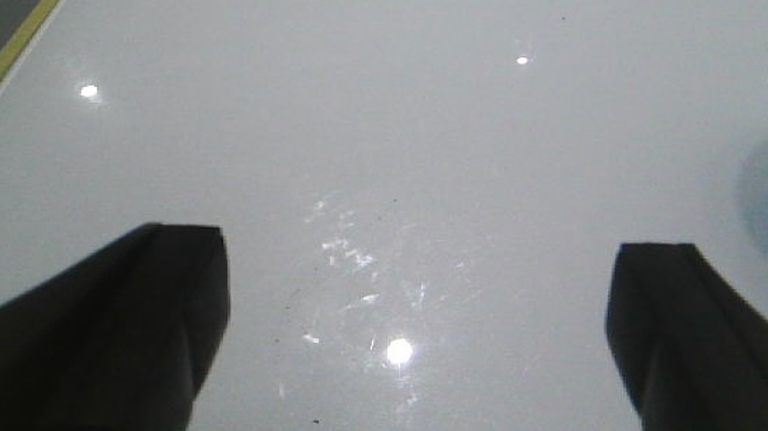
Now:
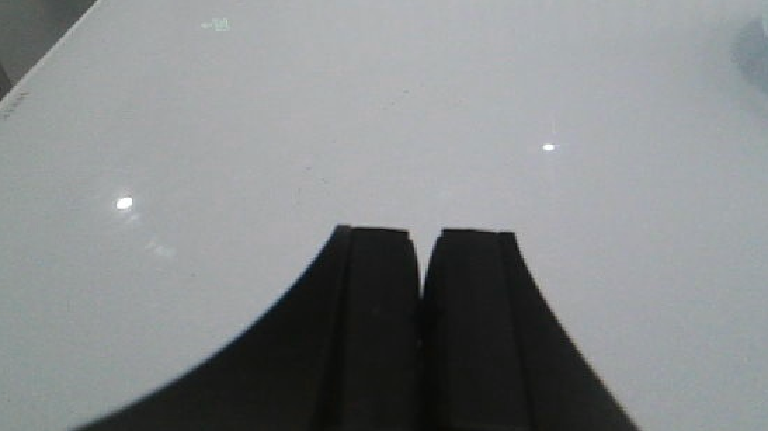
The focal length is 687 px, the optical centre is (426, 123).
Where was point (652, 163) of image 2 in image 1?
hidden
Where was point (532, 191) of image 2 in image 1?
[522, 373]
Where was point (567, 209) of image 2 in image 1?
[557, 407]
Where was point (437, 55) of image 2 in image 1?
[431, 144]
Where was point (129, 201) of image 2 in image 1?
hidden
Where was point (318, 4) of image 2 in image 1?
[305, 41]
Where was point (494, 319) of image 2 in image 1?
on the gripper
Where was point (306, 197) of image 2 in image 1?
[287, 346]
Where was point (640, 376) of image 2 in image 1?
out of view
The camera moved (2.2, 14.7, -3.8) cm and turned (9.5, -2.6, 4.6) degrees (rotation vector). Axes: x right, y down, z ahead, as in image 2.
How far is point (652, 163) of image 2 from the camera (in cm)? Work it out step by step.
Same point in image 1: hidden, so can't triangulate
Estimated depth ≈ 37.7 cm
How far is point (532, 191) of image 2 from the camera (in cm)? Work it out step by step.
Same point in image 1: (522, 373)
Lens distortion: small
With the camera's turn undone = (522, 373) rotated by (-9.5, 2.6, -4.6) degrees = (589, 503)
Shift in y = 503 − 191 = 312 px
Pixels from centre = 503 − 123 = 380 px
Depth = (focal length × move down − pixels from centre × move ahead) ÷ shift = (687 × 14.7 − 380 × (-3.8)) ÷ 312 = (10098.9 − (-1444)) ÷ 312 = 11542.9 ÷ 312 = 37.0 cm
